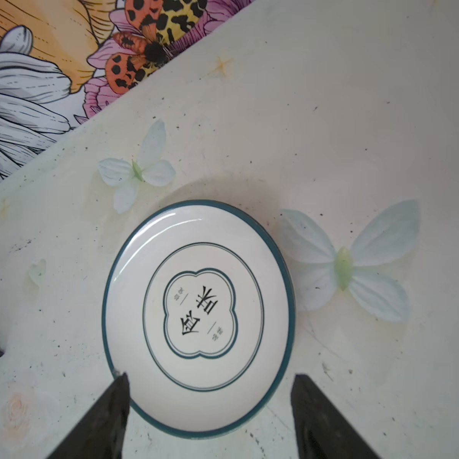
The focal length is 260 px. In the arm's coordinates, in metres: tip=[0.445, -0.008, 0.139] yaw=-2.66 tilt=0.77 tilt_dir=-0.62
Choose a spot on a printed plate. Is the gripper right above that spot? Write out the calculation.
Printed plate: pixel (199, 314)
Spot straight below the gripper: (267, 342)
Offset right in the image ≈ -0.061 m
Offset up in the image ≈ 0.018 m
Image right, in the arm's axes = (cos(yaw), sin(yaw)) = (cos(-2.66), sin(-2.66)) = (-0.886, -0.463)
Image up, in the arm's axes = (-sin(yaw), cos(yaw)) = (0.463, -0.886)
Move = offset right × image right + offset up × image up = -0.061 × (-0.886, -0.463) + 0.018 × (0.463, -0.886) = (0.062, 0.012) m
Goal = tip + move = (0.445, -0.008) + (0.062, 0.012) = (0.507, 0.004) m
Length of the move = √(0.062² + 0.012²) = 0.063 m
Lined up (within 0.02 m)? 0.063 ≥ 0.02, so no
